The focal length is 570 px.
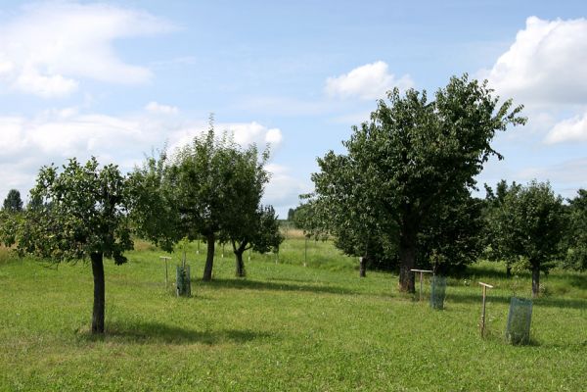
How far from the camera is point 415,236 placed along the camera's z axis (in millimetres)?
32406

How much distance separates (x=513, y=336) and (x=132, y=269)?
29.5 m

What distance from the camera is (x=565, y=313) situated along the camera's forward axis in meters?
25.8

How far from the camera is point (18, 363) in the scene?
13.3 metres

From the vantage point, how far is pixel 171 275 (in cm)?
3728

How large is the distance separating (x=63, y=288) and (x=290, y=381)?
66.6ft

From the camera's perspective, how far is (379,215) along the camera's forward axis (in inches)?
1182

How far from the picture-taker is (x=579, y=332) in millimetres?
20078

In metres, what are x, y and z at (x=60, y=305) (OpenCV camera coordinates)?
(-9.40, 4.40, 22.78)

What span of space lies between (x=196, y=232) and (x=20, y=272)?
37.9 feet

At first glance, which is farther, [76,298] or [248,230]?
[248,230]

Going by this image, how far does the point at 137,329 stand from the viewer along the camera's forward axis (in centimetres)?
1770

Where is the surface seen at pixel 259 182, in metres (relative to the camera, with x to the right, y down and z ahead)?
(-2.21, -0.87, 37.03)

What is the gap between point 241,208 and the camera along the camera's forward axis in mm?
33906

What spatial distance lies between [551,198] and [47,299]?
29487 mm

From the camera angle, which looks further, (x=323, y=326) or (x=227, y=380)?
(x=323, y=326)

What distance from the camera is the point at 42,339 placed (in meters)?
15.9

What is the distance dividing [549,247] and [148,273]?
85.6ft

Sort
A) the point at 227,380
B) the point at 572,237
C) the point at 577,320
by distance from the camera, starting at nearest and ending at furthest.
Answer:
the point at 227,380 → the point at 577,320 → the point at 572,237

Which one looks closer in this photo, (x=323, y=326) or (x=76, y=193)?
(x=76, y=193)

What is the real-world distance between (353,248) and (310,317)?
31.6 meters

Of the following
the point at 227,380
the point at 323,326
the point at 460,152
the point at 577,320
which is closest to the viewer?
the point at 227,380

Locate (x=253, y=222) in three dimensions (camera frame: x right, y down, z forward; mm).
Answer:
(-2508, 1703, 35781)
